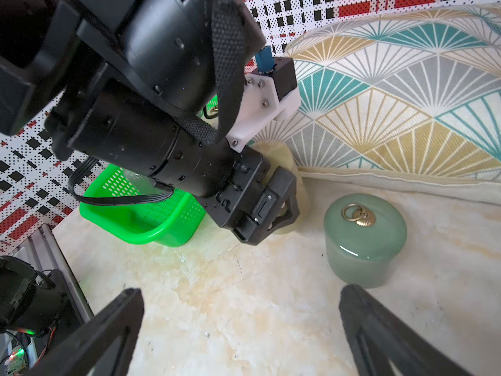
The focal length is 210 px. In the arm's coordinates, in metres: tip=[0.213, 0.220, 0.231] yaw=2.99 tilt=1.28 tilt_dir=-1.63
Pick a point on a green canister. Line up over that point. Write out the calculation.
Green canister: pixel (365, 227)
Going straight down, the gripper lands at: (298, 373)
Gap right in the picture ≈ 0.101 m
Gap up in the picture ≈ 0.100 m
Picture right, in the arm's axes = (cos(yaw), sin(yaw)) = (cos(2.99), sin(2.99)) = (-0.989, 0.151)
Picture up, in the arm's axes = (-sin(yaw), cos(yaw)) = (-0.151, -0.989)
Move = gap right · picture right + gap up · picture up = 0.101 · (-0.989, 0.151) + 0.100 · (-0.151, -0.989) = (-0.115, -0.084) m
Goal = tip + move = (0.213, 0.220) + (-0.115, -0.084) = (0.098, 0.136) m
Length of the move = √((-0.115)² + (-0.084)²) = 0.142 m
Already lined up (within 0.02 m)? 0.142 ≥ 0.02, so no
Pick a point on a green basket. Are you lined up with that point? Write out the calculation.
Green basket: pixel (177, 220)
Going straight down, the gripper lands at: (298, 373)
Gap right in the picture ≈ -0.140 m
Gap up in the picture ≈ 0.163 m
Picture right, in the arm's axes = (cos(yaw), sin(yaw)) = (cos(2.99), sin(2.99)) = (-0.989, 0.151)
Picture up, in the arm's axes = (-sin(yaw), cos(yaw)) = (-0.151, -0.989)
Move = gap right · picture right + gap up · picture up = -0.140 · (-0.989, 0.151) + 0.163 · (-0.151, -0.989) = (0.114, -0.182) m
Goal = tip + move = (0.213, 0.220) + (0.114, -0.182) = (0.327, 0.038) m
Length of the move = √(0.114² + (-0.182)²) = 0.215 m
Lined up (within 0.02 m)? 0.215 ≥ 0.02, so no
